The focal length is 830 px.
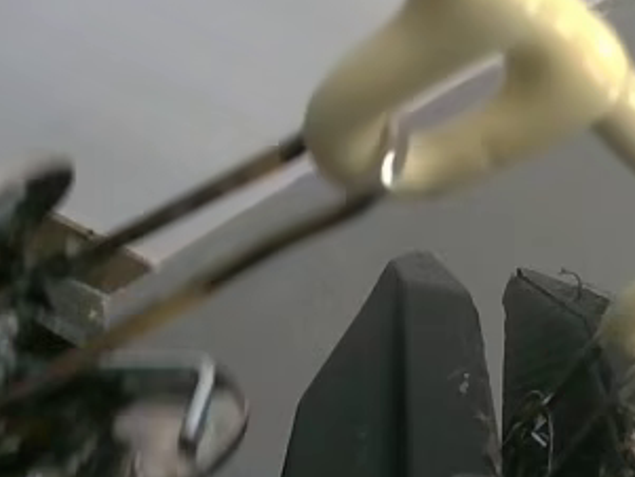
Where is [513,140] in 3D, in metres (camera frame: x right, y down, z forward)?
(0.016, -0.008, 0.069)

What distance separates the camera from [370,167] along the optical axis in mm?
75

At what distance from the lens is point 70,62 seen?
0.793 meters

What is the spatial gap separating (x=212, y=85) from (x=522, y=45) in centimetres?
78.4

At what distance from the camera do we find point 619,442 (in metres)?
0.066

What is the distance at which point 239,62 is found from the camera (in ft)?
2.633

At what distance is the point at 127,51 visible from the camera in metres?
0.787

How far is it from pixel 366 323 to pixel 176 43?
732mm

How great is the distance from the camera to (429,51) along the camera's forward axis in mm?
66

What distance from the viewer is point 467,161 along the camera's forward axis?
72mm

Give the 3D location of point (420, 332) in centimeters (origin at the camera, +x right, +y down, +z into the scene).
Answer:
(1.0, 0.9, 7.8)

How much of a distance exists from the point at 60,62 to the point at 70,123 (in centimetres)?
7.6

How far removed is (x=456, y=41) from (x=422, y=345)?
0.092 feet

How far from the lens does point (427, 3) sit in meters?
0.063

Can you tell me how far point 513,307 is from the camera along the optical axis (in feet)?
0.299

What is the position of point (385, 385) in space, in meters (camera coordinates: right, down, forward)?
(0.006, 0.013, 0.074)
